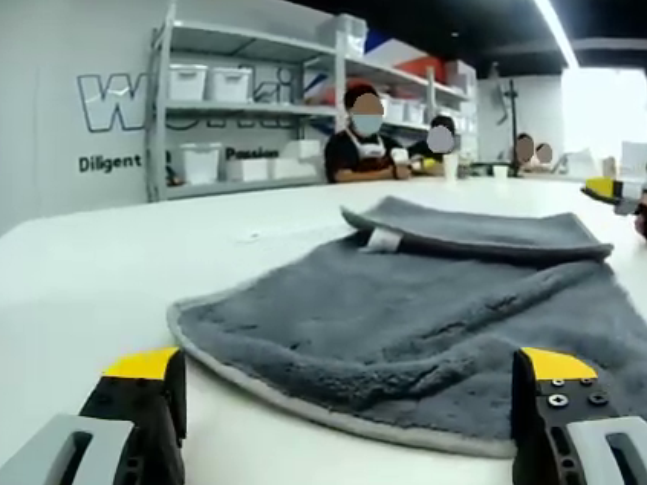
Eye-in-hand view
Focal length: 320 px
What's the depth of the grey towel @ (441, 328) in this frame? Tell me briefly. 7.4in from the camera.
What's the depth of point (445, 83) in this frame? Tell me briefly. 191.5in from the camera.
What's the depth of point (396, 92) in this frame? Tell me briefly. 160.5in from the camera.
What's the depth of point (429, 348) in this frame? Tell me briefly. 6.9in from the camera.
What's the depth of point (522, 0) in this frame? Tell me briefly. 101.9in from the camera.
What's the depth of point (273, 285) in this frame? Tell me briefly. 10.3in from the camera.
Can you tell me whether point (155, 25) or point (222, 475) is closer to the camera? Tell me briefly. Point (222, 475).
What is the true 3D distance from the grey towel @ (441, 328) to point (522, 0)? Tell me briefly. About 176.9in.
